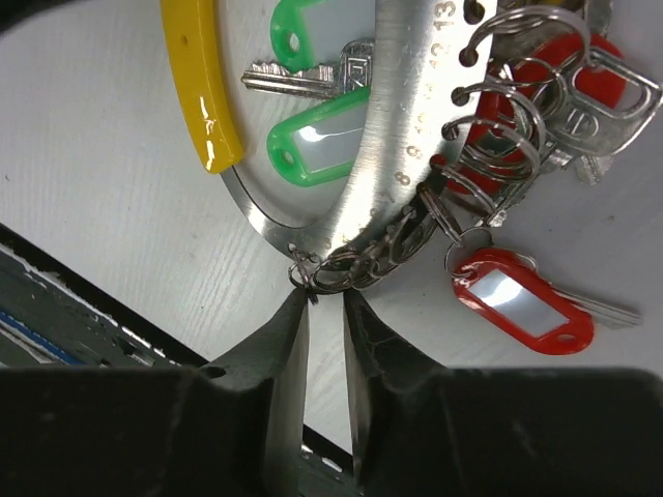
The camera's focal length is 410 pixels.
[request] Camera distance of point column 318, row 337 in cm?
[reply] roughly 16.9 cm
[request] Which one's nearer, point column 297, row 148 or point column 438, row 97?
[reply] point column 438, row 97
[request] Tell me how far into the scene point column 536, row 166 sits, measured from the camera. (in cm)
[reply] roughly 9.6 cm
